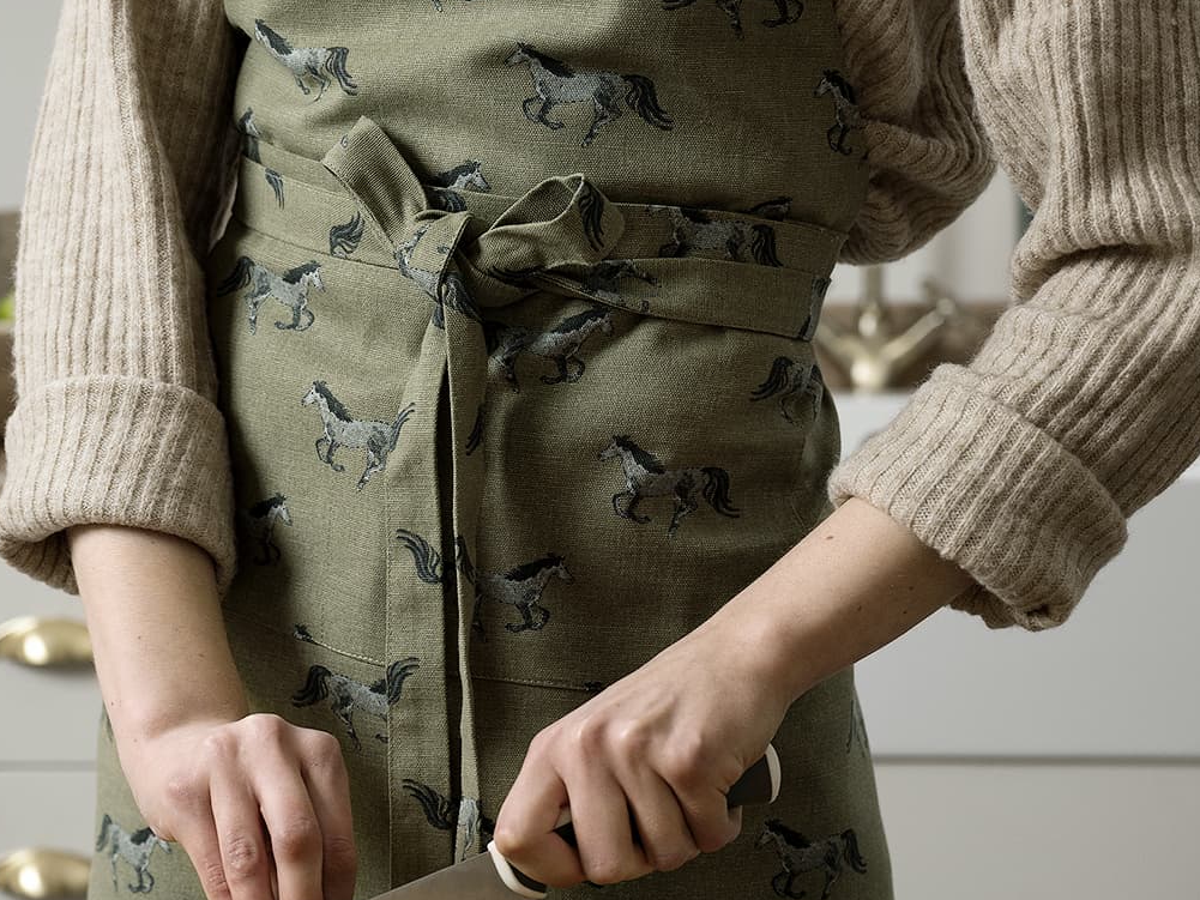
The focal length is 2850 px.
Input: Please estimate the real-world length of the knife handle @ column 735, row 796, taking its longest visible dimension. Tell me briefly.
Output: Best guess, 4.5 inches.
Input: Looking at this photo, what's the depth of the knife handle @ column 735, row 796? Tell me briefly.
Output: 43.3 inches.
